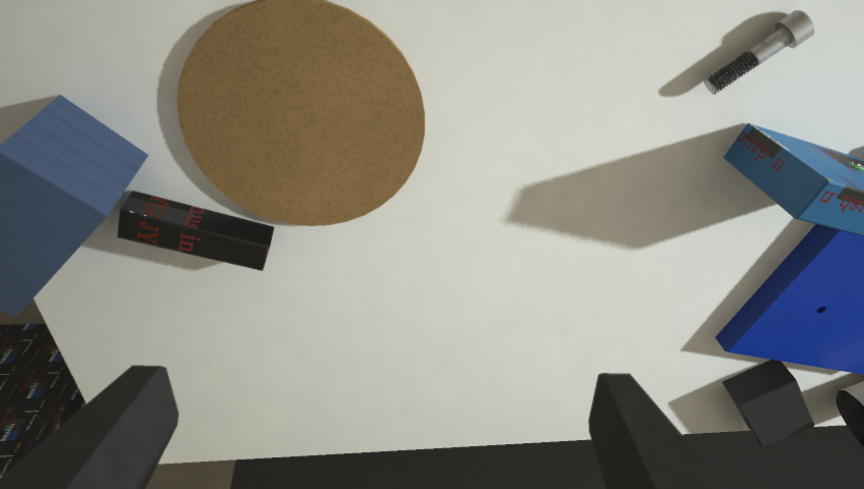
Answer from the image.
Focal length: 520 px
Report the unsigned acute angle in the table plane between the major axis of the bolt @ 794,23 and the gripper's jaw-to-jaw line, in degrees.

40

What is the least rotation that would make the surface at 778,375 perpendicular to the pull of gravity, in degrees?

90

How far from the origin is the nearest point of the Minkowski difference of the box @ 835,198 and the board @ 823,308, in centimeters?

1

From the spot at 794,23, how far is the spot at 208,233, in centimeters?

25

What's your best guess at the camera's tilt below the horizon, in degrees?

52

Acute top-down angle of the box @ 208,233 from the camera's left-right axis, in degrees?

23

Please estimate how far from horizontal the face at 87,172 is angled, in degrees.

90

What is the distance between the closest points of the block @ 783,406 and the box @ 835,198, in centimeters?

14

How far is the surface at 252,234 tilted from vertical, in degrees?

0

